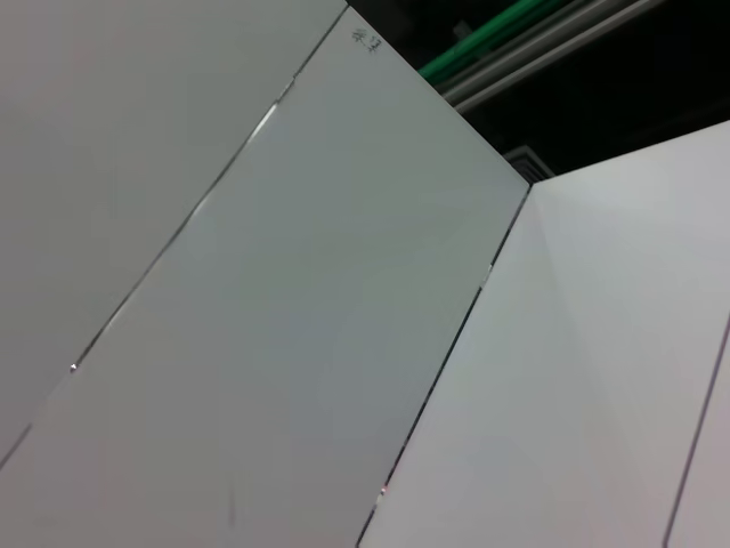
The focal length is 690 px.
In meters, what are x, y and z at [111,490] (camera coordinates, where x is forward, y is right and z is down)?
(0.744, -0.279, 0.229)

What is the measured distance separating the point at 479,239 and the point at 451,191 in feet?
0.266

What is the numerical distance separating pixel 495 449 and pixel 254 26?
0.611 metres

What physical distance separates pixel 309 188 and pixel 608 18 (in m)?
1.414

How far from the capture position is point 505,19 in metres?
2.268

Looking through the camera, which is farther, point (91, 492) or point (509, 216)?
point (509, 216)

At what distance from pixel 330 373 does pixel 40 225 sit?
0.373m

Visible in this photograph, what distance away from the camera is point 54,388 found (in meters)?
0.738

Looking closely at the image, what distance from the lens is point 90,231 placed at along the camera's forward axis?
0.780m

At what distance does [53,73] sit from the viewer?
30.97 inches

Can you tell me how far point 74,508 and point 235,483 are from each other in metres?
0.169

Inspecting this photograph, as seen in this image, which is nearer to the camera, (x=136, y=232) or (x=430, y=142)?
(x=136, y=232)

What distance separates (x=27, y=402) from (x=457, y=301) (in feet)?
1.791

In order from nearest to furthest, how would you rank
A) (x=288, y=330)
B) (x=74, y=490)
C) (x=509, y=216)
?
(x=74, y=490) < (x=288, y=330) < (x=509, y=216)

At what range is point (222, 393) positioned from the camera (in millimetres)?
812

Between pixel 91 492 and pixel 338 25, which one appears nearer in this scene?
pixel 91 492

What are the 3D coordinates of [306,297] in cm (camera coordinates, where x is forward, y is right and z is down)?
(87.8, -8.4, 2.8)

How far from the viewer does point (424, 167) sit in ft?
3.230

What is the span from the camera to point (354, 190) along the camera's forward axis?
932 mm

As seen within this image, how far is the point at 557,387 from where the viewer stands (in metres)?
0.760

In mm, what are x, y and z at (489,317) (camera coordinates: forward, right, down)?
(930, 158, 57)

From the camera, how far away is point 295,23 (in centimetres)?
93.7

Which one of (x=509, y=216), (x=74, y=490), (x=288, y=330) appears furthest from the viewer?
(x=509, y=216)
